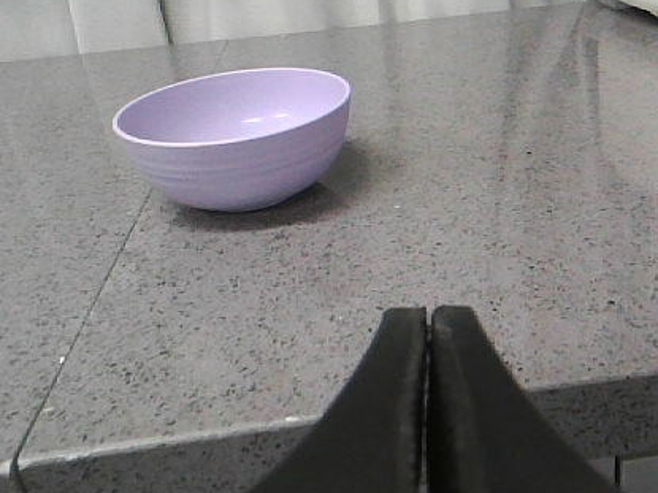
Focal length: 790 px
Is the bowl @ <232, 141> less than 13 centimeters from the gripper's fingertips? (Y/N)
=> N
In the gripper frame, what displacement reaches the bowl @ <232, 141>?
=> 9.7 centimeters left / 5.8 centimeters down / 27.4 centimeters forward
